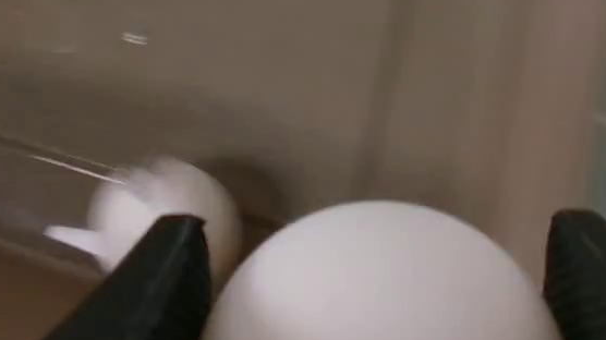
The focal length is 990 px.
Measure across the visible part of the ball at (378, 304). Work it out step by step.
Physical size ≈ 3.3 cm
Edge pixels: (216, 304), (544, 304)
Apparent size = 544 - 216 = 328 px
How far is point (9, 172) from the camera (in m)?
0.33
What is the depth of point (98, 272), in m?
0.32
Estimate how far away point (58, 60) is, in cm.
33.5
